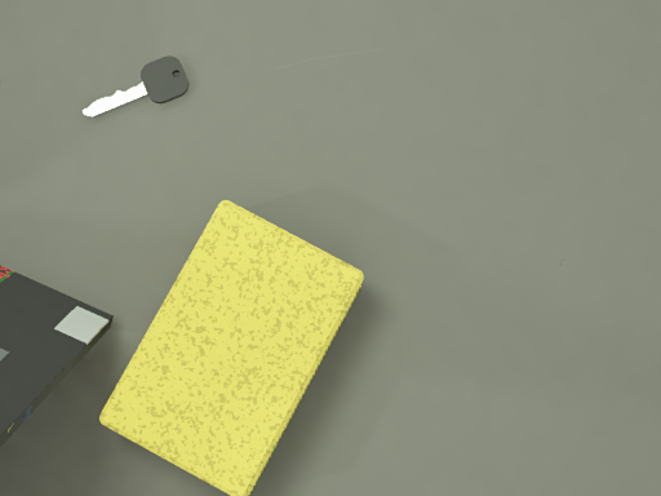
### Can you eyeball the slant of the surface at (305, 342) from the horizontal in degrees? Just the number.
0

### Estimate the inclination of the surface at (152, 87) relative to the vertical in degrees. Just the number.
88

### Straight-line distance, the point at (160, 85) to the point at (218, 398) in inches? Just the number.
6.3

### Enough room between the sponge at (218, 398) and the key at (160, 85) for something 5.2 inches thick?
No.

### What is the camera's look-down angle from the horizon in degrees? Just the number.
81

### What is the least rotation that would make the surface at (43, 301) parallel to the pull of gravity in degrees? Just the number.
35

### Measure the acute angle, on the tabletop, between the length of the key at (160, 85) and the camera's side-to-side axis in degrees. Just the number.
23

